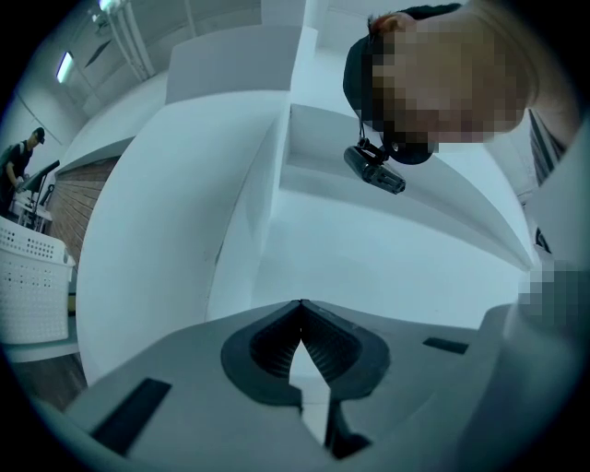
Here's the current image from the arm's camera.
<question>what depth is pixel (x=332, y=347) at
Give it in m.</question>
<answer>approximately 0.068m</answer>
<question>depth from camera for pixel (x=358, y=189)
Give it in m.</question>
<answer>approximately 0.350m</answer>
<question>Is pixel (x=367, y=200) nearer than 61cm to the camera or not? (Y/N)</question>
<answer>Y</answer>
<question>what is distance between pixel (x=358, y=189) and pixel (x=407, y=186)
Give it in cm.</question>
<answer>approximately 20.2cm</answer>
